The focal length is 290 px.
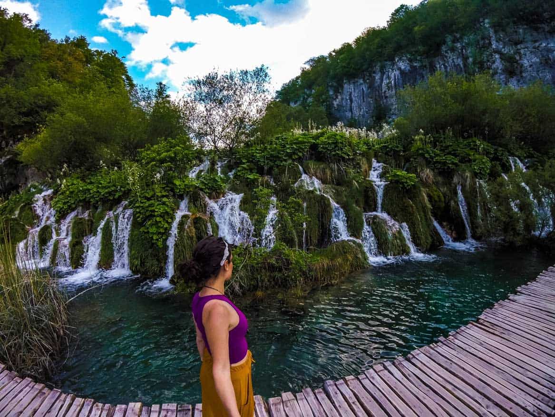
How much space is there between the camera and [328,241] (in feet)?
32.7

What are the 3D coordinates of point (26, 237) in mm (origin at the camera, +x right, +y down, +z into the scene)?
(-9125, 1063, 10438)

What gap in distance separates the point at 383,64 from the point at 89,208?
50.0 metres

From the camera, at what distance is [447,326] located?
5.60 m

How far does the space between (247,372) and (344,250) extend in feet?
24.2

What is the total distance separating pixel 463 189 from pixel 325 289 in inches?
358

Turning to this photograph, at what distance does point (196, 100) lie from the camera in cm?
1402

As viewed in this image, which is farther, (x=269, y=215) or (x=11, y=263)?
(x=269, y=215)

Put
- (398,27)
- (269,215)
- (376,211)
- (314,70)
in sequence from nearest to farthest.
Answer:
1. (269,215)
2. (376,211)
3. (398,27)
4. (314,70)

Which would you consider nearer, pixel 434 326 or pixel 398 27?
pixel 434 326

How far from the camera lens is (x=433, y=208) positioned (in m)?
12.2

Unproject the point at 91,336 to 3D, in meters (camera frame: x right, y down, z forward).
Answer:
(-3.59, 2.47, 5.55)

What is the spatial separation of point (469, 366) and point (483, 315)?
5.43ft

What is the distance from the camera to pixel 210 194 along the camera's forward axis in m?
10.3

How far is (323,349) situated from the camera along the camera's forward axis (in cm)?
507

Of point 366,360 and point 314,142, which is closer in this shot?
point 366,360

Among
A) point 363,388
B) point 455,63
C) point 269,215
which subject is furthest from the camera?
point 455,63

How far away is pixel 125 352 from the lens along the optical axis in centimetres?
504

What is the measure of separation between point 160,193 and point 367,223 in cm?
729

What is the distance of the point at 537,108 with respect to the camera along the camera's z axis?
56.2ft

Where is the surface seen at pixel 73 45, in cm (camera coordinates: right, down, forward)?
(-2137, -1701, 3008)

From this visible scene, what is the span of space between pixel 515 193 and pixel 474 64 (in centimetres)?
3519

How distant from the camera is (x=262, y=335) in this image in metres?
5.50
